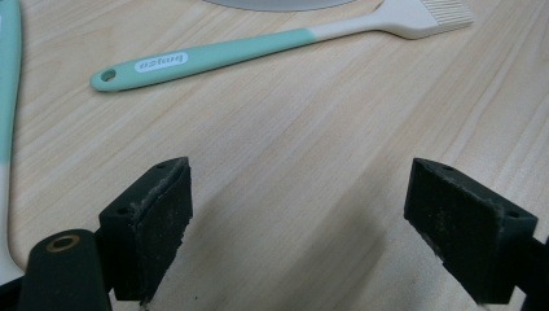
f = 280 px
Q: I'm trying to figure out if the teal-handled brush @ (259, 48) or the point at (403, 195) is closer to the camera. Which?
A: point at (403, 195)
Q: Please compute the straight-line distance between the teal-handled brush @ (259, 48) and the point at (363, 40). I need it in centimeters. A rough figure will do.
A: 6
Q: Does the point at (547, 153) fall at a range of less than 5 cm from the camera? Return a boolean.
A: false
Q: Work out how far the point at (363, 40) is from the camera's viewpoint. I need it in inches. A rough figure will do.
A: 6
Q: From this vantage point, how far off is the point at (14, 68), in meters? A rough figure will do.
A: 0.13
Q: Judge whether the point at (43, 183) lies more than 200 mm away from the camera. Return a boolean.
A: false
